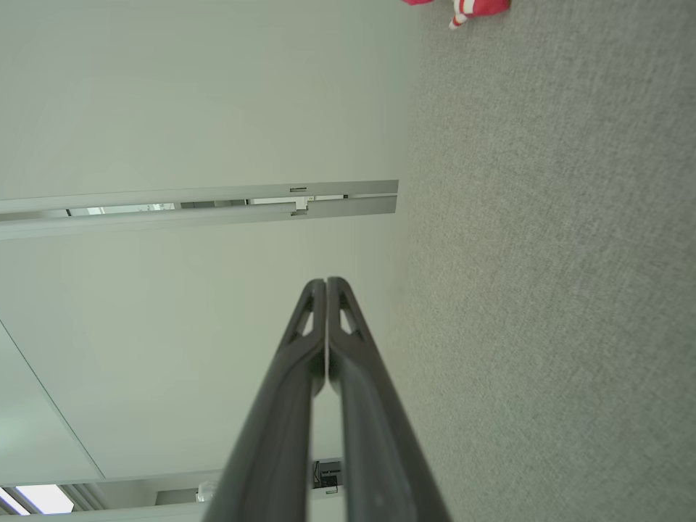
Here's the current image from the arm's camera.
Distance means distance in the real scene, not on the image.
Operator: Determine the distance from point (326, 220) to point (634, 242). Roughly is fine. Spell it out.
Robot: Six hundred seventy-eight millimetres.
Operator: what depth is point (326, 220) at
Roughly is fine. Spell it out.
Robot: Seven hundred ninety-seven millimetres.
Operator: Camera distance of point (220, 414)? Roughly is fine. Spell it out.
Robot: One thousand eighty-seven millimetres.
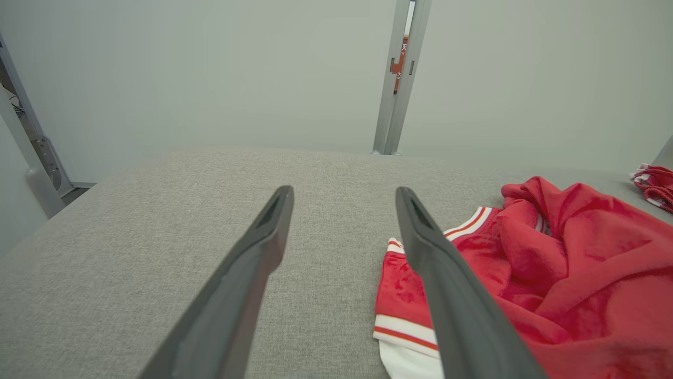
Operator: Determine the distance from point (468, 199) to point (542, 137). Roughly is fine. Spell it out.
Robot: Six hundred sixty-seven millimetres.
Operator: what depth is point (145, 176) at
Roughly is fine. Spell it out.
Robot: Three hundred fifty-one millimetres.
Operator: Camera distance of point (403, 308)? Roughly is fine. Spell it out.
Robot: One hundred ninety millimetres.
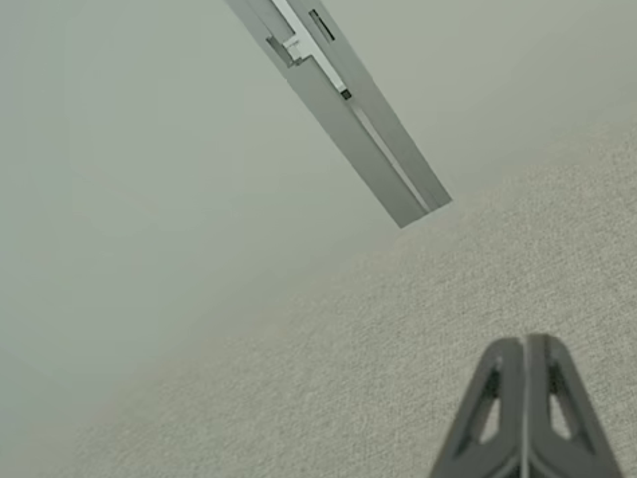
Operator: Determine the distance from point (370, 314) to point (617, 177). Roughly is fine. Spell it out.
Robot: One hundred sixty-five millimetres.
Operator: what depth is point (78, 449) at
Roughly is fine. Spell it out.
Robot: Five hundred fifty-one millimetres.
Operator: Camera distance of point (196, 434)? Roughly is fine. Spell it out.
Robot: Four hundred twenty-four millimetres.
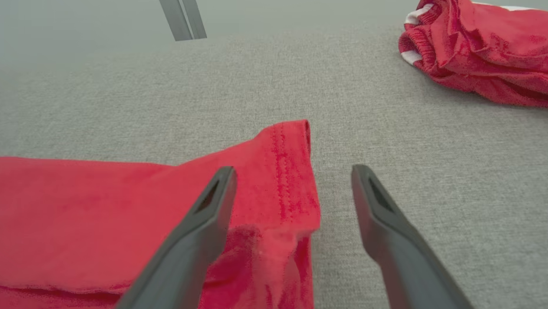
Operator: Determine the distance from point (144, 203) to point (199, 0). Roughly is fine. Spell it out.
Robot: Five hundred ninety-four millimetres.
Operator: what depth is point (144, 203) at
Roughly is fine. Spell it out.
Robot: One hundred sixty-eight millimetres.
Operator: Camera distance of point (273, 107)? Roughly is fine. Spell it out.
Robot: Two hundred thirty-three millimetres.
